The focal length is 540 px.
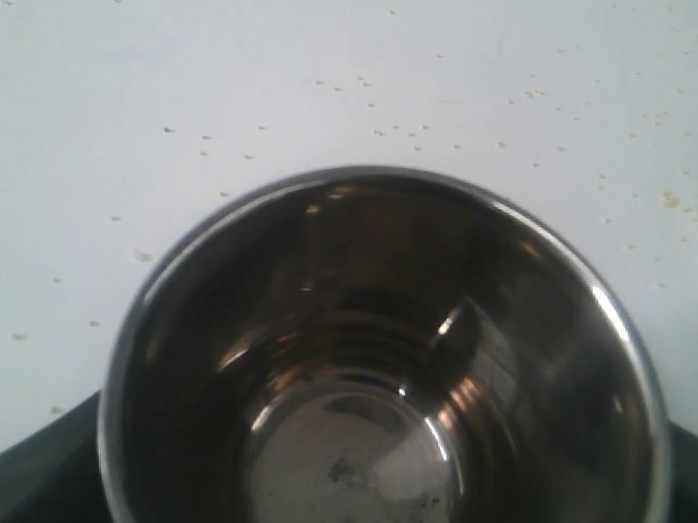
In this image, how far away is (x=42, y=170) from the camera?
0.573 feet

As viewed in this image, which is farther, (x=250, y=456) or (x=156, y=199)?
(x=156, y=199)

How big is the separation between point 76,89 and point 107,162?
0.132 ft

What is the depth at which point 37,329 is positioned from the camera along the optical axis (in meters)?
0.15

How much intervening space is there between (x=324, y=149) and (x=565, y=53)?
12.5 cm

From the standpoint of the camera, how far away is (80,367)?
0.463ft

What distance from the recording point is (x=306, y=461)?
74 mm

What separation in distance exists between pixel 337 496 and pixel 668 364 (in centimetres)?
13.2

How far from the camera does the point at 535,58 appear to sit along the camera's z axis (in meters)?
0.23

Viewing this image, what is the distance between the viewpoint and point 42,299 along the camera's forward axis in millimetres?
150

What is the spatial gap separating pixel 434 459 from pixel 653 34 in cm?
25.6

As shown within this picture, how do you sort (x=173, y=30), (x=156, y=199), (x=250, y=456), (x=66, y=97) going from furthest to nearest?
1. (x=173, y=30)
2. (x=66, y=97)
3. (x=156, y=199)
4. (x=250, y=456)

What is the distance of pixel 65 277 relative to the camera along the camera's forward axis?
0.15m

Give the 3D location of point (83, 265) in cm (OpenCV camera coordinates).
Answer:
(-7.7, 0.1, 15.7)

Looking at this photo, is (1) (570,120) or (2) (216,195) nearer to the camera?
(2) (216,195)

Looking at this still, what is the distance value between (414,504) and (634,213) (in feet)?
0.53

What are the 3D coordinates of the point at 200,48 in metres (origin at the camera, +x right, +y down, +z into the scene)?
(-0.060, -0.086, 0.216)

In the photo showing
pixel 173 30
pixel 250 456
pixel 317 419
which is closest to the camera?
pixel 317 419

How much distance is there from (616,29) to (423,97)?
0.11m

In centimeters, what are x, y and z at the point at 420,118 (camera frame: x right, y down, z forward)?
(2.8, -5.5, 20.6)

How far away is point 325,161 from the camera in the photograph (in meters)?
0.19

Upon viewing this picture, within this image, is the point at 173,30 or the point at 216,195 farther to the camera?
the point at 173,30

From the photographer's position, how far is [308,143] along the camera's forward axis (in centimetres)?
19.3
